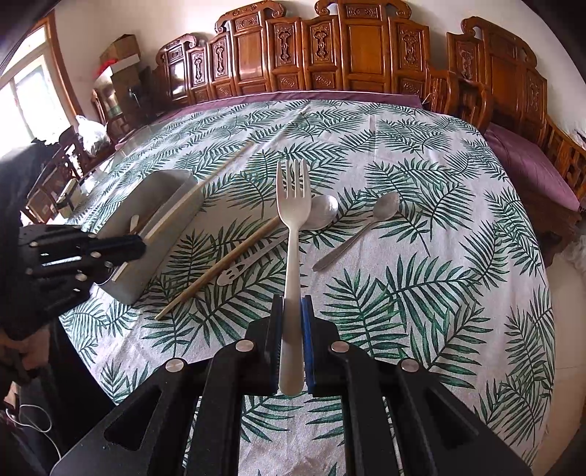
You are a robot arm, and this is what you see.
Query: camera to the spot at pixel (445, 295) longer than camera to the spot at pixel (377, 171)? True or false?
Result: false
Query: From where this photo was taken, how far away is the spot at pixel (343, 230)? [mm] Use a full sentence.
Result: The image puts the spot at pixel (343, 230) at a depth of 256 millimeters.
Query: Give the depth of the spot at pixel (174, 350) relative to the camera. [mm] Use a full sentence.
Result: The spot at pixel (174, 350) lies at roughly 192 millimeters from the camera.
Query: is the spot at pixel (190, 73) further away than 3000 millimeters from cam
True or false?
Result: false
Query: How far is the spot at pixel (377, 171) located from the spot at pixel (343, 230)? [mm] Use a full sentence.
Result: The direct distance between the spot at pixel (377, 171) and the spot at pixel (343, 230) works out to 134 millimeters.
